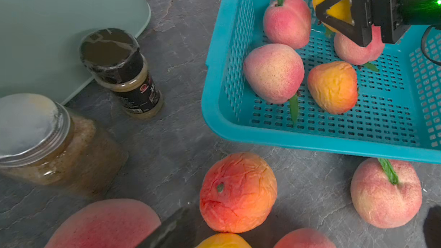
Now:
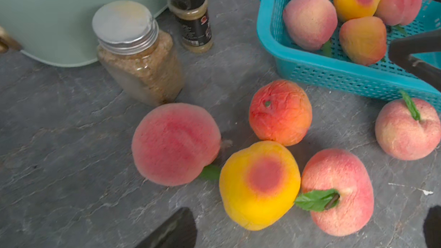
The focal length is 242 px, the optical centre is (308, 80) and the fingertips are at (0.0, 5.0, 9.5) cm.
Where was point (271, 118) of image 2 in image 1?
[224, 208]
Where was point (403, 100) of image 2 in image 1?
[379, 163]
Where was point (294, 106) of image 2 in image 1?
[251, 191]
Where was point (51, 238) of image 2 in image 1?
out of view
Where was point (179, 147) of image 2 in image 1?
out of view
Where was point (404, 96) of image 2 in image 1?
[379, 159]
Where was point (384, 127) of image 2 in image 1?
[360, 194]
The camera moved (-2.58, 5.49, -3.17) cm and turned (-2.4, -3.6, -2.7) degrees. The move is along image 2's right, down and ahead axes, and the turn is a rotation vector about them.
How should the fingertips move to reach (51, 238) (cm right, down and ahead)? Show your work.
Match in image 1: out of view, so can't triangulate
Depth by eye ≈ 21.3 cm
Right of the camera ≈ -22.8 cm
Down from the camera ≈ 13.1 cm
From the fingertips = (right, down, depth) − fingertips = (-22.8, 13.1, 21.3) − (0.0, 5.0, 9.5) = (-22.8, 8.1, 11.8) cm
Between the fingers? no
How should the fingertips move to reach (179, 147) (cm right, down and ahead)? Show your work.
Match in image 1: out of view, so can't triangulate
Depth by eye ≈ 20.7 cm
Right of the camera ≈ -11.1 cm
Down from the camera ≈ 5.4 cm
From the fingertips = (right, down, depth) − fingertips = (-11.1, 5.4, 20.7) − (0.0, 5.0, 9.5) = (-11.1, 0.4, 11.2) cm
Between the fingers? no
